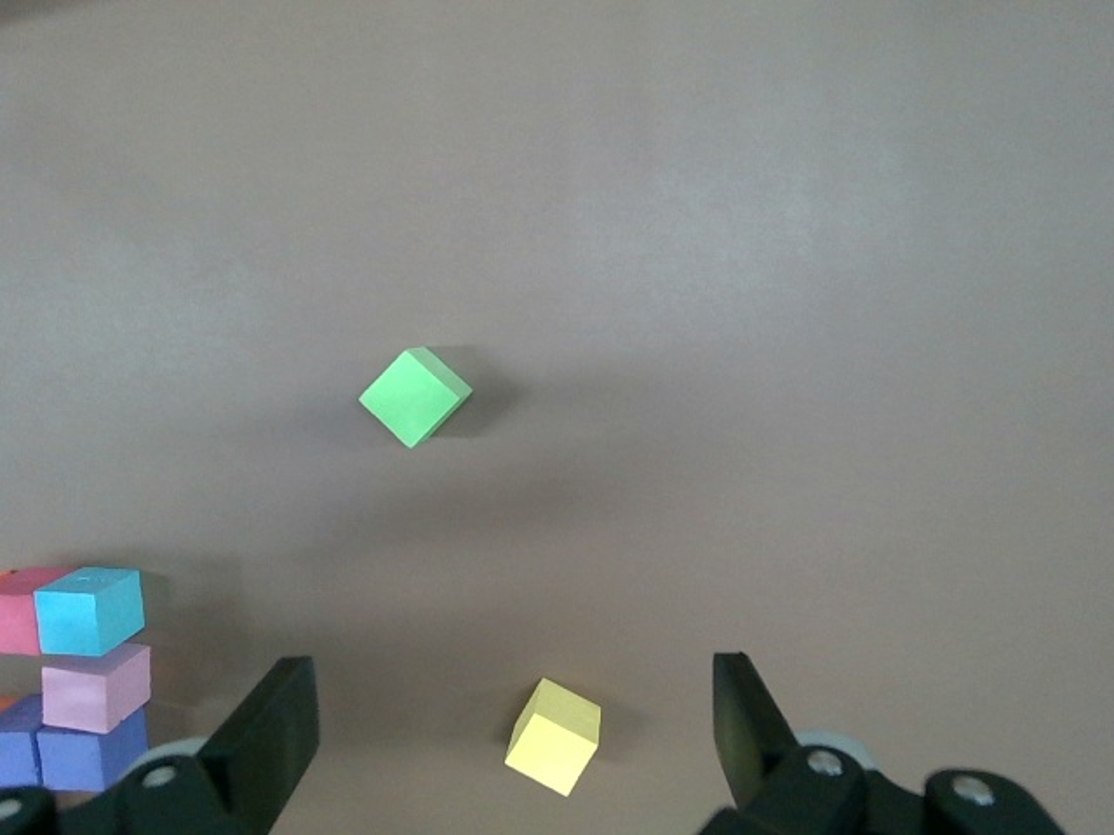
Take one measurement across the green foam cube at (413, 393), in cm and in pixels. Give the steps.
True size ≈ 6.4 cm
Edges: (386, 367), (444, 422)
Size in the image = √((444 − 386)² + (422 − 367)²) = 80 px
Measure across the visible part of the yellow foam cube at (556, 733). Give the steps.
True size ≈ 8.0 cm
Edges: (534, 779), (576, 695)
Size in the image = √((576 − 534)² + (779 − 695)²) = 94 px
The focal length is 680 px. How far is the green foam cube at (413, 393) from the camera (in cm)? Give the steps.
Distance from the camera = focal length × true size ÷ size in the image = 680 × 6.4 ÷ 80 = 54.4 cm
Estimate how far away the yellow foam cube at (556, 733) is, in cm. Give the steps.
Distance from the camera = focal length × true size ÷ size in the image = 680 × 8.0 ÷ 94 = 57.9 cm
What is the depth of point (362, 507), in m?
0.629
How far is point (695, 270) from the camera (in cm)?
56.8
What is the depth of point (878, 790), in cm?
10.2
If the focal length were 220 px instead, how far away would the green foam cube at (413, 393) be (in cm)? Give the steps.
Distance from the camera = focal length × true size ÷ size in the image = 220 × 6.4 ÷ 80 = 17.6 cm
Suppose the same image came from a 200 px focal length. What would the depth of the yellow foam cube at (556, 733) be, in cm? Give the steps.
Distance from the camera = focal length × true size ÷ size in the image = 200 × 8.0 ÷ 94 = 17.0 cm
